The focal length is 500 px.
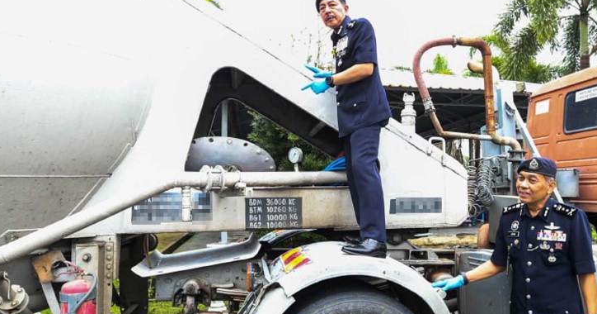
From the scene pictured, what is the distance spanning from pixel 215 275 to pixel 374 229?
108cm

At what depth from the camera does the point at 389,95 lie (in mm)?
10651

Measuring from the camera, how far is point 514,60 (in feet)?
49.7

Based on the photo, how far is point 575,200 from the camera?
4042 millimetres

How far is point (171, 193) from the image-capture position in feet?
9.01

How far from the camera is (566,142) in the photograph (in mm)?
4257

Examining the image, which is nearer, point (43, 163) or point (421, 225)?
point (43, 163)

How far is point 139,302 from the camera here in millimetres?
3563

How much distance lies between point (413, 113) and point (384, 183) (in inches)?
29.1

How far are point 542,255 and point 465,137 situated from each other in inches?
63.8

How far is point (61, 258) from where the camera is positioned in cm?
260

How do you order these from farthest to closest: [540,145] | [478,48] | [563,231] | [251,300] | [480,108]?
[480,108]
[540,145]
[478,48]
[251,300]
[563,231]

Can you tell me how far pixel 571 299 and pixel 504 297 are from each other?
419 millimetres

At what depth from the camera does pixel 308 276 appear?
2513 mm

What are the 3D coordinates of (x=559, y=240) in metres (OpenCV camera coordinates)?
(1.30, 0.41, 2.34)

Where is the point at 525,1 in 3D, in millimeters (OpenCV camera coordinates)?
(7009, -4778, 14969)

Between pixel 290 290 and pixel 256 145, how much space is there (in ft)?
3.42

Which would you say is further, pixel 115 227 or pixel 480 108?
pixel 480 108

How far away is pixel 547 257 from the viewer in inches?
93.6

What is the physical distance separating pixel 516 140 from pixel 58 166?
11.8 feet

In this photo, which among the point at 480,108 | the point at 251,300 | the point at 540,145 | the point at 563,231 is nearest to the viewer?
the point at 563,231

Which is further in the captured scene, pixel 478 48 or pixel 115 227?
pixel 478 48

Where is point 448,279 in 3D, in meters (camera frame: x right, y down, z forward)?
(0.92, 0.75, 2.94)
